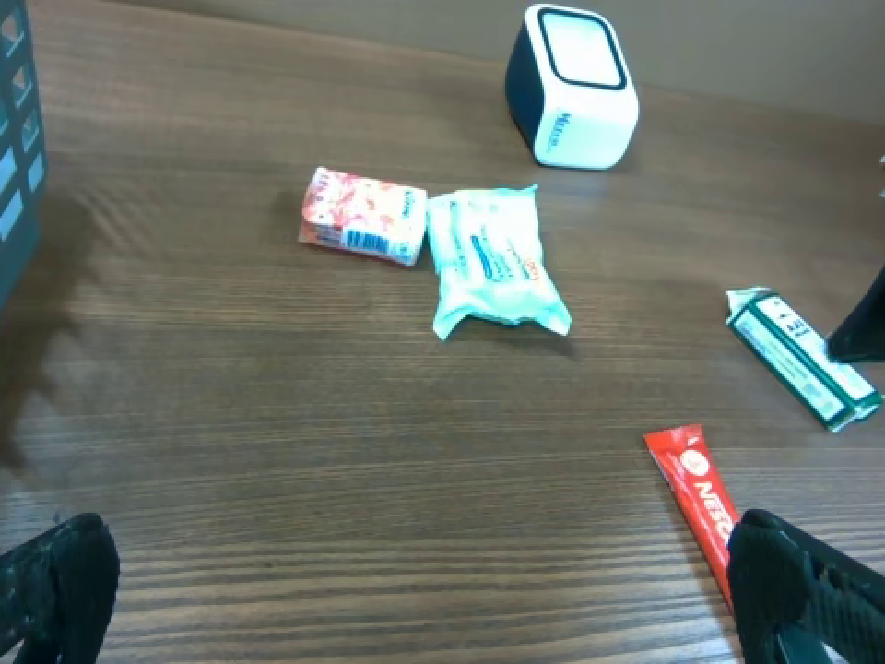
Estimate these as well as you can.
Q1. Compared to 20 millimeters, is the green packet at (832, 388) wider? (yes/no)
A1. Yes.

Q2. What's the span of the green packet at (832, 388) along its longest direction in millimeters?
A2. 114 millimeters.

Q3. Measure how far the green packet at (832, 388) and the red stick sachet at (675, 445) are from each other. Use millimeters.
A3. 125 millimeters.

